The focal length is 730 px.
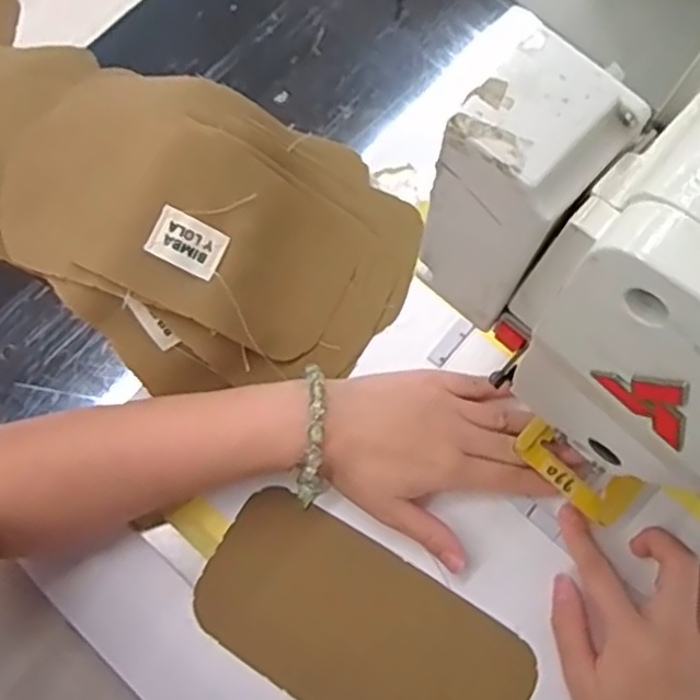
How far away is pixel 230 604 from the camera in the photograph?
1.337ft

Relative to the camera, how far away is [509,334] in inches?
12.18

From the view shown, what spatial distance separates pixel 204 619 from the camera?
406mm

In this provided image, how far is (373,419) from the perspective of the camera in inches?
15.88

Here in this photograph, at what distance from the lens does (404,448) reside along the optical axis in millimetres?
400

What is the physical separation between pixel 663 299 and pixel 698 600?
0.239 meters

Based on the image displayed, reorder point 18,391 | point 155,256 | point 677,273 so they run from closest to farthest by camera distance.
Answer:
point 677,273, point 155,256, point 18,391

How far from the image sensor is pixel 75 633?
1.378ft

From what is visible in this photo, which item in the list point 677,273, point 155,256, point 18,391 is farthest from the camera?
point 18,391

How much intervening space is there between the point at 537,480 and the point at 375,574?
10.9cm

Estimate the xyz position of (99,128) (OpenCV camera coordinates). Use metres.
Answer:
(-0.146, -0.128, 0.432)

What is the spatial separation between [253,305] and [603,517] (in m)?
0.231

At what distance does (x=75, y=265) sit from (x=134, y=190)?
54mm

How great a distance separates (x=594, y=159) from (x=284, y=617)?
30.3 centimetres

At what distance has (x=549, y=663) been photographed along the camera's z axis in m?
0.402

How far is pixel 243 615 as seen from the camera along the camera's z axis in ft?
1.334

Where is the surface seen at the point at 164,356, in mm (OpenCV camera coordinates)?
(-106, 4, 419)

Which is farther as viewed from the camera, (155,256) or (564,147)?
(155,256)

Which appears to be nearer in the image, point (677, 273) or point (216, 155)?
point (677, 273)

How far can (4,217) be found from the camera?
1.462 ft

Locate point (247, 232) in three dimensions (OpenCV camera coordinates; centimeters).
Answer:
(-5.7, -6.5, 41.0)

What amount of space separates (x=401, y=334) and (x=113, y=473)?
0.613 feet
